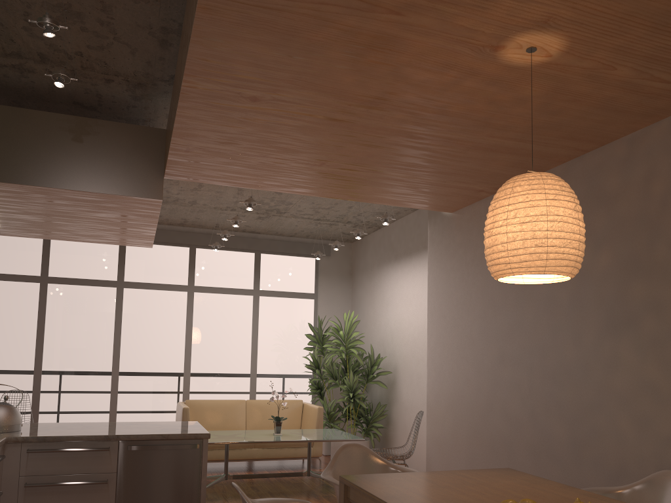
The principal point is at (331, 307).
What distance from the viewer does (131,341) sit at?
28.0 ft

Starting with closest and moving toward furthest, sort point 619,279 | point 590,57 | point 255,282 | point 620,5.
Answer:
point 620,5
point 590,57
point 619,279
point 255,282

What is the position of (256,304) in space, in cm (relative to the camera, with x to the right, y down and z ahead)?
(-119, -4, 920)

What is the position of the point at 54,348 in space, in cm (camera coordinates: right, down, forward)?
(-392, 57, 819)

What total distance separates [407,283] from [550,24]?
5481 mm

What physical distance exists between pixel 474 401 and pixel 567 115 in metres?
2.49

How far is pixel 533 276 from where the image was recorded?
2645 millimetres

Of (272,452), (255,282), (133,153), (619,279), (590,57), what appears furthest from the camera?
(255,282)

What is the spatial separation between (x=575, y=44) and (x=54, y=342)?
7.74 meters

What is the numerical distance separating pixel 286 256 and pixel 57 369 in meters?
3.78

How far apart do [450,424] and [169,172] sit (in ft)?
10.5

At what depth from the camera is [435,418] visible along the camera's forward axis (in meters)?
5.48

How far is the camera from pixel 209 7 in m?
2.32

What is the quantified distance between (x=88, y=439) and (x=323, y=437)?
3135 mm

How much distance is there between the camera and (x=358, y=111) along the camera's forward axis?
3242mm

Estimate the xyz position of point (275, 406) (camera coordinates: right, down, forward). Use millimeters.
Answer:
(-764, 1351, 7911)

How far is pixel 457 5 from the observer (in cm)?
227

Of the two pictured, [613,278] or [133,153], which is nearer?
[613,278]

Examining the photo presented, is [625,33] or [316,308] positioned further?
[316,308]

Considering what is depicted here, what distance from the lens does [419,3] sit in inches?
89.0

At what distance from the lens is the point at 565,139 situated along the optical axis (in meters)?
3.58

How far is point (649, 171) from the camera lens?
10.9ft
